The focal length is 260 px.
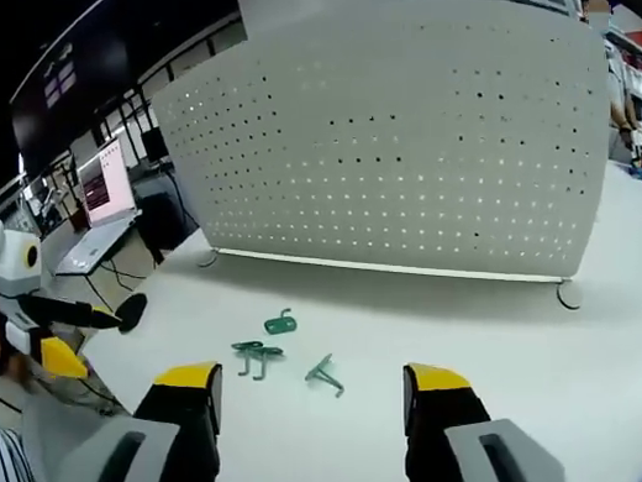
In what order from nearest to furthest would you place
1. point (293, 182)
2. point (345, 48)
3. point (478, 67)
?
point (478, 67), point (345, 48), point (293, 182)

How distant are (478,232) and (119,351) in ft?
2.045

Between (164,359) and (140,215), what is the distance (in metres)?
0.472

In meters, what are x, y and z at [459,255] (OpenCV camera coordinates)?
(0.198, 0.020, 0.335)

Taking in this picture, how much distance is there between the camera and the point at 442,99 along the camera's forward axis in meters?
0.231

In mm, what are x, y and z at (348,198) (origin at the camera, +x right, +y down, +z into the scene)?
(38, -58, 354)

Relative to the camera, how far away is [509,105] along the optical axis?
0.199 meters

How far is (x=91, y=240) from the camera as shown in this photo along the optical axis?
1.917 ft

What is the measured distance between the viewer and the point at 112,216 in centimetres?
63.7

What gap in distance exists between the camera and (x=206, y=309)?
1.338ft

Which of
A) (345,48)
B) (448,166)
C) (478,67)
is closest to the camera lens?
(478,67)

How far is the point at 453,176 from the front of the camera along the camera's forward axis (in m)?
0.277

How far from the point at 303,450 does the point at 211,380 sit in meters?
0.198

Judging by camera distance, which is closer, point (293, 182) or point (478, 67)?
point (478, 67)

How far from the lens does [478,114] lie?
222 millimetres

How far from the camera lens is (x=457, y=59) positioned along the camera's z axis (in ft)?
0.644

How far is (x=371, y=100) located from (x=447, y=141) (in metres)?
0.098

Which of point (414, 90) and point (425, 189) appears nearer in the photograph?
point (414, 90)

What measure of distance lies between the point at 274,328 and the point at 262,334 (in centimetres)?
2.4

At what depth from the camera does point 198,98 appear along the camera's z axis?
0.338 meters

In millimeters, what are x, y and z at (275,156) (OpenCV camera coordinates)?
(-64, -122, 357)

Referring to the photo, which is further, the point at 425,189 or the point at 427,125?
the point at 425,189

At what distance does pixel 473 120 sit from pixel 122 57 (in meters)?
0.703
